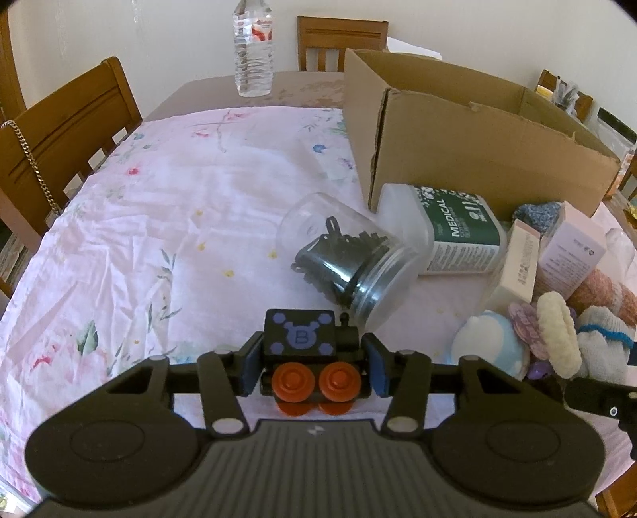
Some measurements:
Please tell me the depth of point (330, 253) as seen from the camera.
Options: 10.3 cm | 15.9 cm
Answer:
15.9 cm
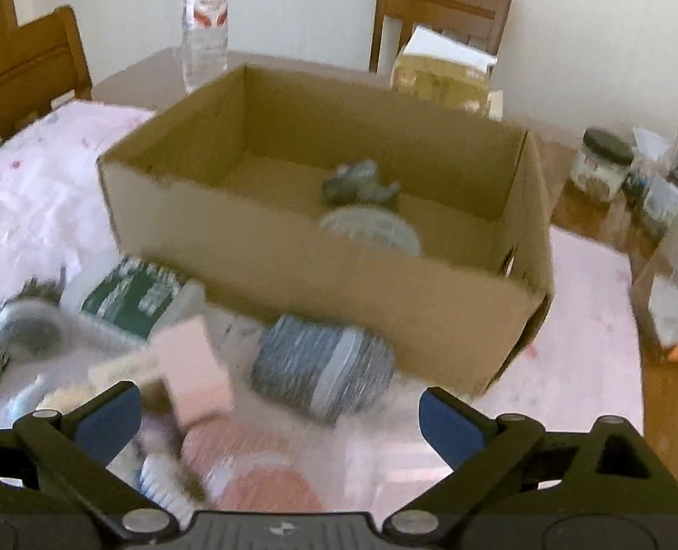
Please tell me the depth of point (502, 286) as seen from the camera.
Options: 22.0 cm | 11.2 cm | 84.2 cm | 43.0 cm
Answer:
22.0 cm
